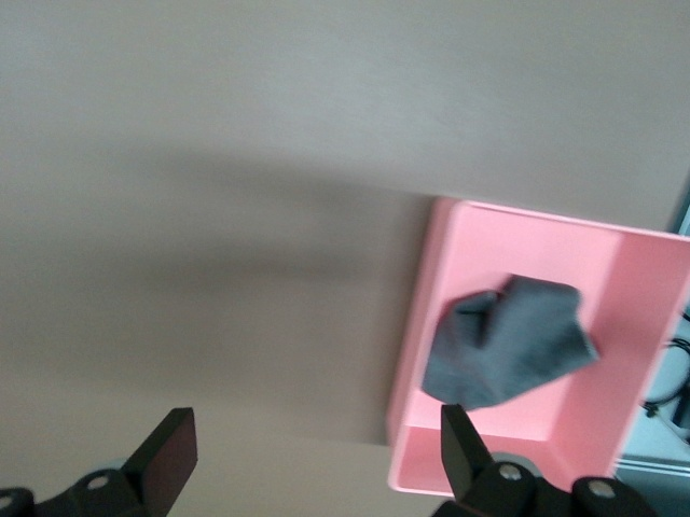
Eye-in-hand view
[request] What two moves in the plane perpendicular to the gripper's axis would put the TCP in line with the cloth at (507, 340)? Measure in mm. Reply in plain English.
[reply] The gripper should go 198 millimeters to the right and 70 millimeters down.
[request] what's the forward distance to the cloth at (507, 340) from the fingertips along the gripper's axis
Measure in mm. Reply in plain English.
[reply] 309 millimeters along the approach axis.
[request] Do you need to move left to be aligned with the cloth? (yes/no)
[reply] No
